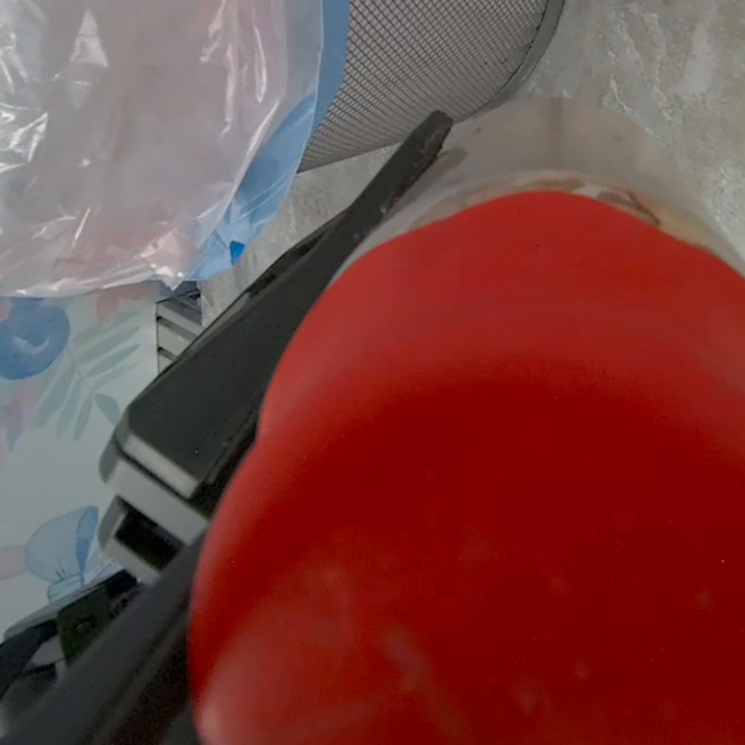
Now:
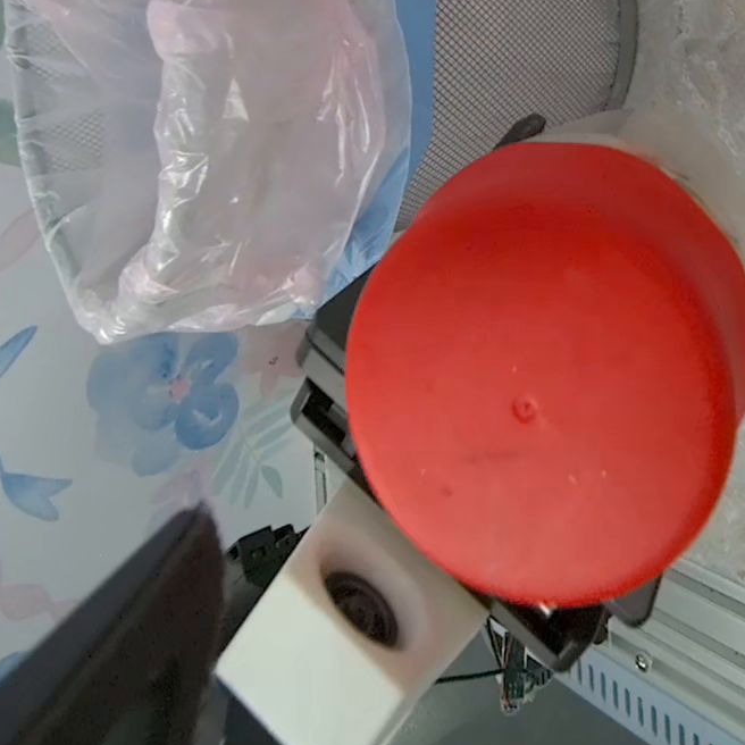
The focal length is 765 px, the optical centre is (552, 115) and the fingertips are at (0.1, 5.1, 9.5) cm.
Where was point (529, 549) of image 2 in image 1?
out of view
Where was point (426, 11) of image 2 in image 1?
out of view
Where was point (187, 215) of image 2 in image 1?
[15, 184]
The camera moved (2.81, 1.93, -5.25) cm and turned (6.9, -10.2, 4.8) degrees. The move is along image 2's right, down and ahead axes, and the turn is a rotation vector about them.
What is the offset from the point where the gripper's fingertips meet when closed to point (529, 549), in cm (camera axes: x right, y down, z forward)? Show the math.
Match in image 1: out of view, so can't triangulate
Depth ≈ 11.4 cm
Right of the camera ≈ -0.3 cm
Down from the camera ≈ 6.0 cm
From the fingertips = (right, down, depth) − fingertips = (-0.3, 6.0, 11.4) − (0.1, 5.1, 9.5) = (-0.4, 0.9, 1.9) cm
If I closed now, would that point be between the fingertips? maybe
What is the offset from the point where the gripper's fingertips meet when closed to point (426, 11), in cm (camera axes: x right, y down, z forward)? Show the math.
Match in image 1: out of view, so can't triangulate
Depth ≈ 33.7 cm
Right of the camera ≈ -5.5 cm
Down from the camera ≈ -4.3 cm
From the fingertips = (right, down, depth) − fingertips = (-5.5, -4.3, 33.7) − (0.1, 5.1, 9.5) = (-5.6, -9.4, 24.2) cm
If I closed now, would that point be between the fingertips? no
